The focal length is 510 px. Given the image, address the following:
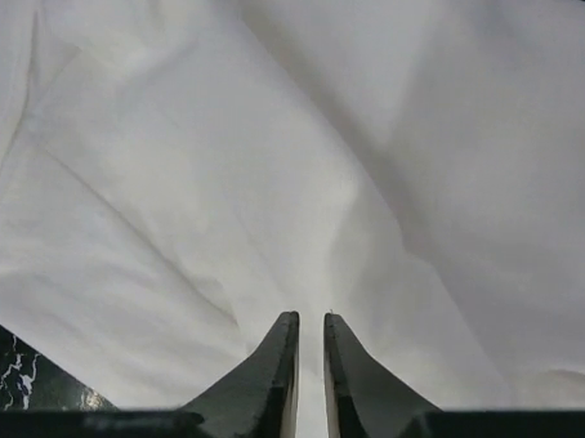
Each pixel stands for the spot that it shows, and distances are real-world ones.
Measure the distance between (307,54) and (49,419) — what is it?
161 millimetres

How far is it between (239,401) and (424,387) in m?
0.114

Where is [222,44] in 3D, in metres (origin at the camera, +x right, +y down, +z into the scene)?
(-0.024, -0.059, 0.178)

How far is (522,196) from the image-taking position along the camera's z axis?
0.517 feet

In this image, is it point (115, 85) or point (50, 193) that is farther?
point (50, 193)

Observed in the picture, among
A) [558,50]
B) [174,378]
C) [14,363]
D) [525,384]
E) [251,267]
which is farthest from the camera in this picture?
[14,363]

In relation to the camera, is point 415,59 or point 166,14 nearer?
point 415,59

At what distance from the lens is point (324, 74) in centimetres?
17.6

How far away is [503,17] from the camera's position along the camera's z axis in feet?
0.471

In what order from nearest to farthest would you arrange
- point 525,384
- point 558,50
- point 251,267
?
point 558,50
point 525,384
point 251,267

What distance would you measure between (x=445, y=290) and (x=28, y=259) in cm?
19.8

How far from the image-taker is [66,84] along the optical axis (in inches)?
8.59

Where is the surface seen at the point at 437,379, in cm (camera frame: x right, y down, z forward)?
(5.2, 5.7, 17.4)

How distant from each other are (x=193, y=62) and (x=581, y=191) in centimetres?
13.8

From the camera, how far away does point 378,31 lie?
0.163m

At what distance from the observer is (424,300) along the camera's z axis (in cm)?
17.3

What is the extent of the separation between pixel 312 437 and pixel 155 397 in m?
0.074

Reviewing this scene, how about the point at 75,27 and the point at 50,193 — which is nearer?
the point at 75,27

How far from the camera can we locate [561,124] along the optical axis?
14.4cm

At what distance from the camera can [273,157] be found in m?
0.180

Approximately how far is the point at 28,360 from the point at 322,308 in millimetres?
199

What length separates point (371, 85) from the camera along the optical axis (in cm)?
16.9

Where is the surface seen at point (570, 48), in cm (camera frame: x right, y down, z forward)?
(7.7, -4.7, 13.9)
